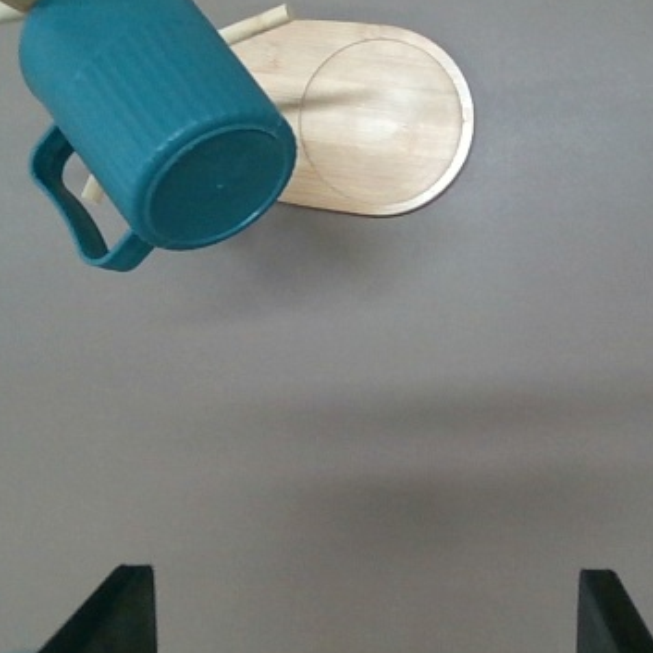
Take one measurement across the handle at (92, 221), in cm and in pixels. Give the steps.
True size ≈ 6.7 cm
Endpoints: (35, 149), (131, 269)
Apparent size = √((131 − 35)² + (269 − 149)²) = 154 px
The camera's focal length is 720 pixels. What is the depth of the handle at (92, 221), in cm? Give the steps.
Distance from the camera = focal length × true size ÷ apparent size = 720 × 6.7 ÷ 154 = 31.3 cm
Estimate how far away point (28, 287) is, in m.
0.557
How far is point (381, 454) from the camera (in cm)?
55.1
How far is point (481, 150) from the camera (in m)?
0.527
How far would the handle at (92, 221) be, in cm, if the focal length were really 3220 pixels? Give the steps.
Distance from the camera = focal length × true size ÷ apparent size = 3220 × 6.7 ÷ 154 = 140.1 cm
